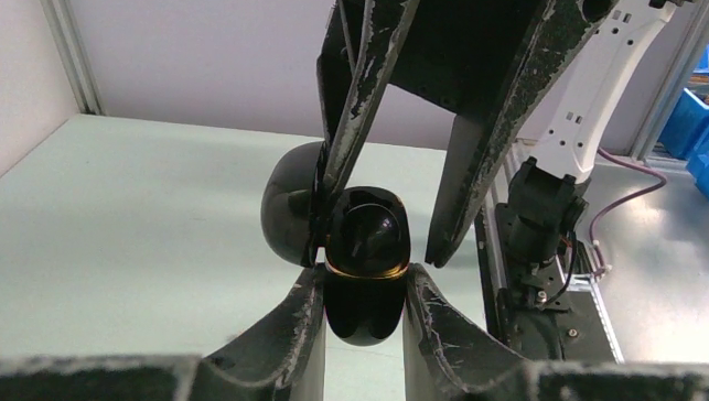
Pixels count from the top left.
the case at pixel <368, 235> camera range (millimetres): 120
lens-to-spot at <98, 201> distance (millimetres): 694
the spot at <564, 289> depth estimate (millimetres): 572
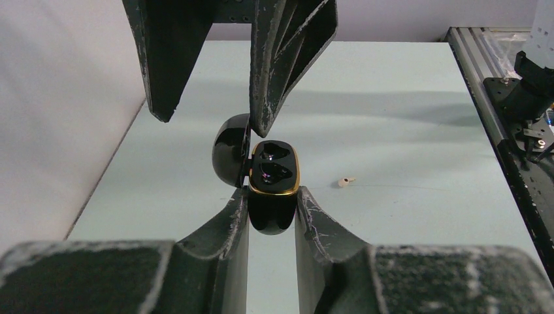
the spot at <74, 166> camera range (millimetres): 468
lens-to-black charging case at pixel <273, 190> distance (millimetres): 120
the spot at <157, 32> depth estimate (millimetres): 148
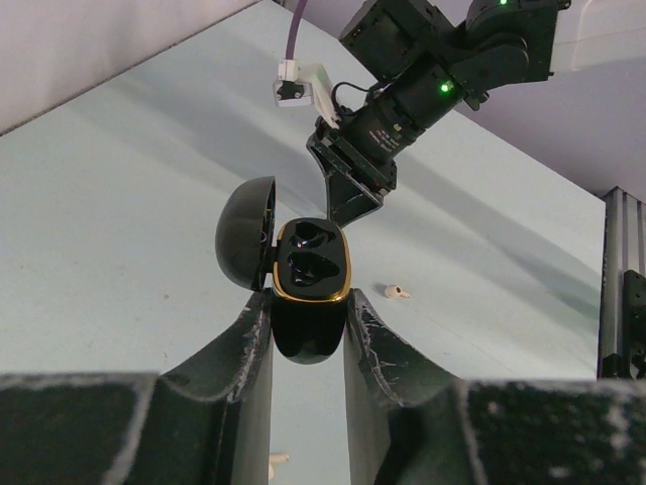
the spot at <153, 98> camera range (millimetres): 549
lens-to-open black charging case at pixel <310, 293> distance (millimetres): 119
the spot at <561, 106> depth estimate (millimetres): 747
